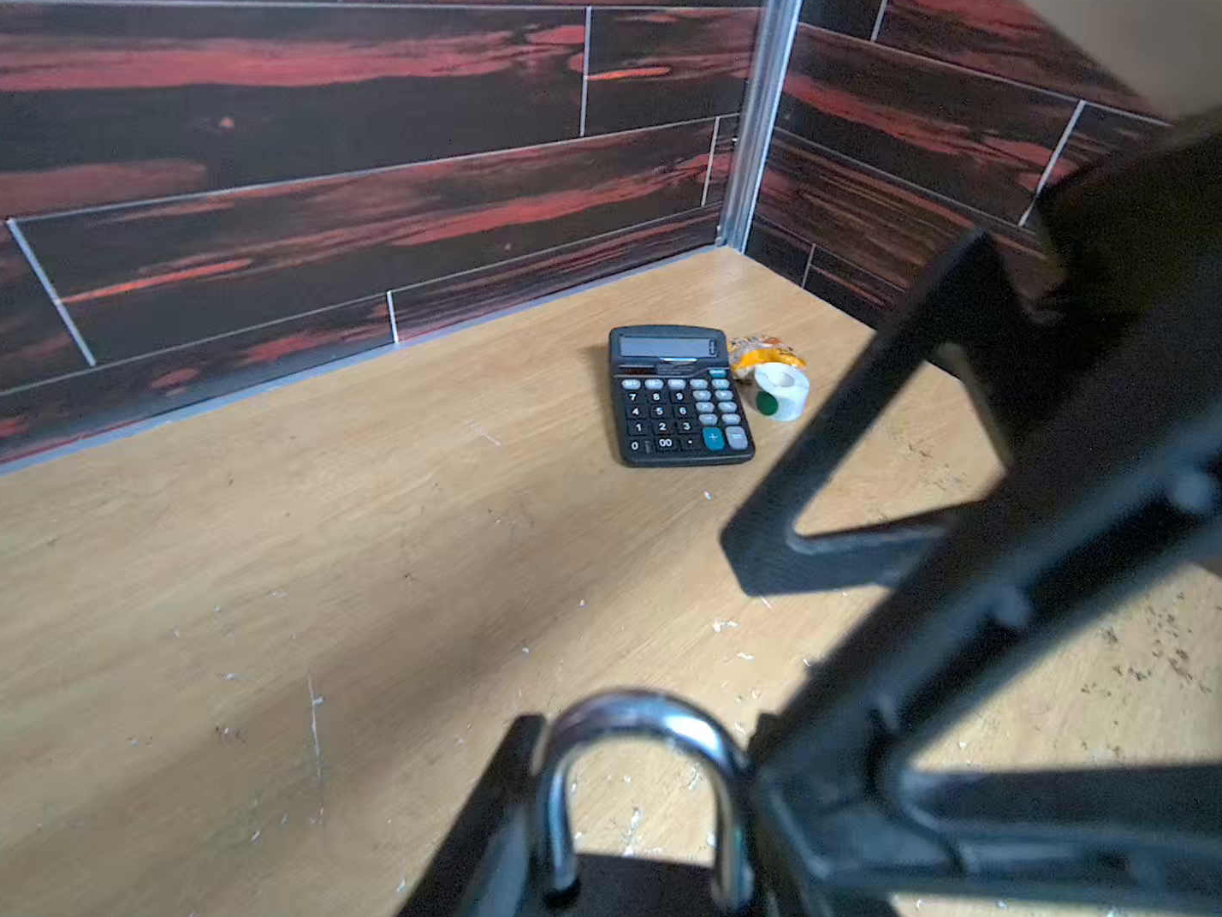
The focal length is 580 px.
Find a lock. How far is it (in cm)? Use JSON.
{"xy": [614, 714], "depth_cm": 7.4}
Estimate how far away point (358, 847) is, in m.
0.278
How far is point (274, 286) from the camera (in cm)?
49.2
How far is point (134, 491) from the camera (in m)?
0.411
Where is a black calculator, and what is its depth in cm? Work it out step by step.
Location: (678, 407)
Endpoints: (613, 402), (735, 388)
Size in pixels = √((735 − 613)² + (402 − 388)²) = 123 px
Actual size ≈ 11.6 cm
Distance = focal length × actual size ÷ size in pixels = 580 × 11.6 ÷ 123 = 54.7 cm
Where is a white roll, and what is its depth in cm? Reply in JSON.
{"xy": [780, 382], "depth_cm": 55.0}
